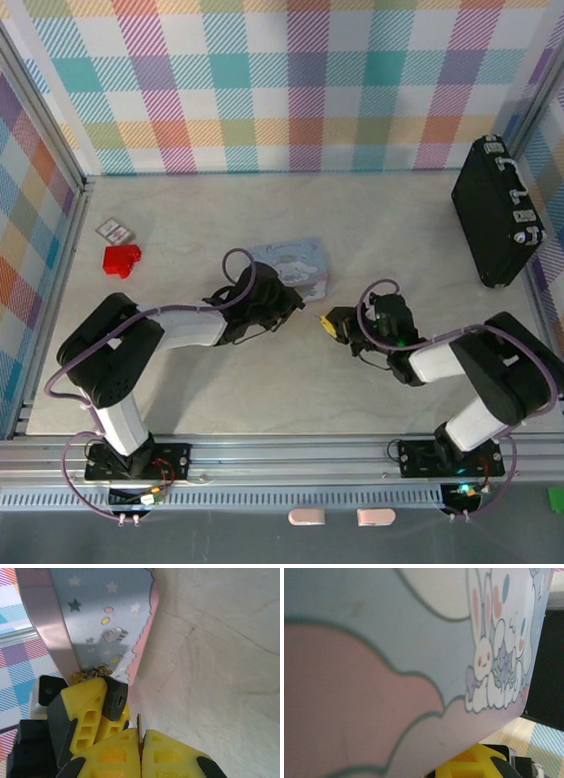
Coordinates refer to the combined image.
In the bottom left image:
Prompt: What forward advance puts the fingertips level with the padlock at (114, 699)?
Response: 4.2 centimetres.

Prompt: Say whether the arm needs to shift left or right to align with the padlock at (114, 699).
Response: Left.

